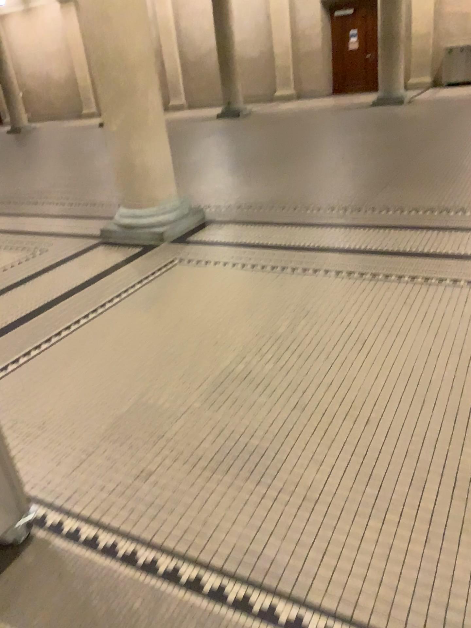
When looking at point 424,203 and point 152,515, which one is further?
point 424,203

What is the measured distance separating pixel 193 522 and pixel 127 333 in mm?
1556

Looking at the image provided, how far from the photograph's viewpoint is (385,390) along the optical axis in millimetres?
2299

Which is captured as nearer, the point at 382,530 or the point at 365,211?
the point at 382,530

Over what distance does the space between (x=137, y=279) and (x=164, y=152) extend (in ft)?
4.83

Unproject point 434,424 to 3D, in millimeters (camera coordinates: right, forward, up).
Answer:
(770, 2012, -452)

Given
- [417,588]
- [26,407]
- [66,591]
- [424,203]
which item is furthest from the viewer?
[424,203]

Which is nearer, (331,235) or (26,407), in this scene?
(26,407)

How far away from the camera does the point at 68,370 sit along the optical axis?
2777 millimetres

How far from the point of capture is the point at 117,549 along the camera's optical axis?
165cm

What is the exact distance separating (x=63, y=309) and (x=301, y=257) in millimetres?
1701

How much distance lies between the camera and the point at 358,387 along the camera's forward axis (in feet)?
7.67

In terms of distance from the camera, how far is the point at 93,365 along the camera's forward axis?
9.18 feet

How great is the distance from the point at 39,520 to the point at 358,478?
112 centimetres

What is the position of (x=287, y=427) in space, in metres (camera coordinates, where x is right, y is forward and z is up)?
(0.22, 2.15, -0.49)

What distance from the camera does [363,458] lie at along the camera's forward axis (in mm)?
1931

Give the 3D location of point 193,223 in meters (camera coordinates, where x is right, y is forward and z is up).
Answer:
(-0.37, 4.73, 0.76)

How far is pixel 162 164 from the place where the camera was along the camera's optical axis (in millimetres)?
4750

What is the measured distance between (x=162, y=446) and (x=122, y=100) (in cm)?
318

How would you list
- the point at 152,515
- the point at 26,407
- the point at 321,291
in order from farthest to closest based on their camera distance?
the point at 321,291
the point at 26,407
the point at 152,515

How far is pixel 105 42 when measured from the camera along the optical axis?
4.14m

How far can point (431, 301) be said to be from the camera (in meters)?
2.95

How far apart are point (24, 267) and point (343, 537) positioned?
3.72 meters
